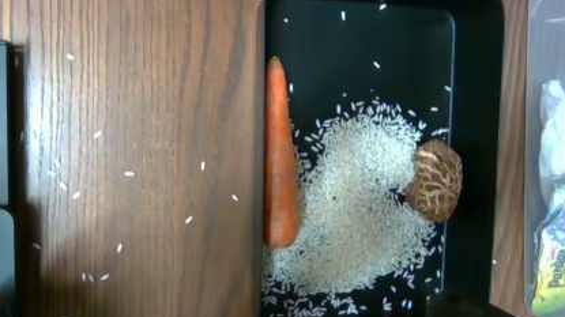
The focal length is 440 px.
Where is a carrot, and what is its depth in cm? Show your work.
Position in the image: (282, 203)
Edges: (281, 247), (283, 70)
Span in the image = √((283 − 281)² + (247 − 70)²) = 177 px
Physical span ≈ 12.5 cm
Depth = focal length × physical span ÷ span in the image = 440 × 12.5 ÷ 177 = 31.1 cm
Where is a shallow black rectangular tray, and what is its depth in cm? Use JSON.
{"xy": [422, 22], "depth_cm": 34.8}
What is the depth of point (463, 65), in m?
0.349
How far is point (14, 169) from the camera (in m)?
0.291
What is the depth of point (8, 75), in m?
0.279
